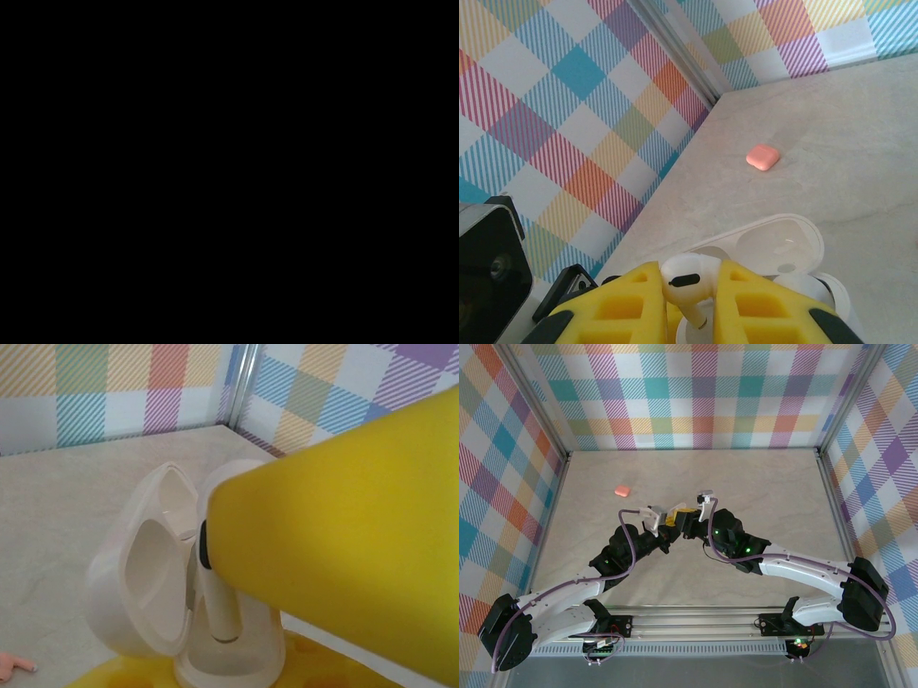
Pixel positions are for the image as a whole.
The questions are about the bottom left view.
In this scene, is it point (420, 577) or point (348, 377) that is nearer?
point (420, 577)

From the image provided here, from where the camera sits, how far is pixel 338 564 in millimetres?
45

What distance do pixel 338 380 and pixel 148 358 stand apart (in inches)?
14.42

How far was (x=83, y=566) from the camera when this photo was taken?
40.5 cm

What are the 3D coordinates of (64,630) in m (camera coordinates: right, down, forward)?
(-0.151, 0.105, 0.335)

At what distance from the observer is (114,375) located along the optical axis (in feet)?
2.053

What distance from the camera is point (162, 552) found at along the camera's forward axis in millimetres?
84

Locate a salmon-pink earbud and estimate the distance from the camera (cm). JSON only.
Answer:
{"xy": [9, 666], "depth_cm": 28.7}

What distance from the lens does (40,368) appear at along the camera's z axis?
531 millimetres

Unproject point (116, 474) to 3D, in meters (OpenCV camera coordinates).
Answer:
(-0.175, -0.064, 0.575)

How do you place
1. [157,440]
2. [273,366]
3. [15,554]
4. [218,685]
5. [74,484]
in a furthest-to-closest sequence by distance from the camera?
[273,366]
[157,440]
[74,484]
[15,554]
[218,685]

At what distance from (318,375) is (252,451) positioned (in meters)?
0.200

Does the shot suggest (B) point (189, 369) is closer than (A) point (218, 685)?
No

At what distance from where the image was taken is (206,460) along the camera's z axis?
0.689m

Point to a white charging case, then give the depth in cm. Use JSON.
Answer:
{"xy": [229, 672], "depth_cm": 7.2}

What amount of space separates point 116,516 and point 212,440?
0.343 m

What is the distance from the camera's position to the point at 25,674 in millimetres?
295

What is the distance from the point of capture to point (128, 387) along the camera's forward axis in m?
0.659

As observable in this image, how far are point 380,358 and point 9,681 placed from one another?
72.0cm
